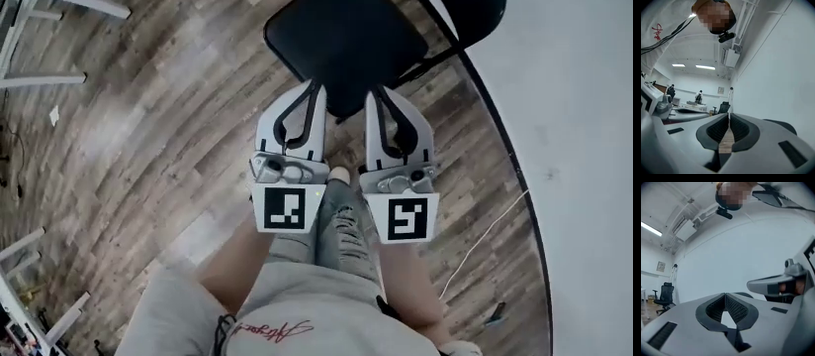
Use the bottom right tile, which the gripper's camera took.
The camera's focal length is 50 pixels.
Tell which is farther away: the surface at (741, 229) or the surface at (684, 291). Format: JSON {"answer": "surface at (684, 291)"}
What distance separates the surface at (711, 255) from the surface at (694, 283) (centimetres)? Format: JSON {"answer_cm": 88.6}
From where this photo was taken, how far away is the surface at (736, 265) (centimetres)? Format: JSON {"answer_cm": 93.8}
How far back from the lens is the surface at (711, 255) (centimetres)? Format: JSON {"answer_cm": 119.6}
What's the length of the vector from the surface at (741, 229) to the surface at (771, 273) (centimetres)? Format: JSON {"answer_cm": 117.7}
Does the surface at (694, 283) lie farther from the camera than the surface at (771, 273)? Format: JSON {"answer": true}
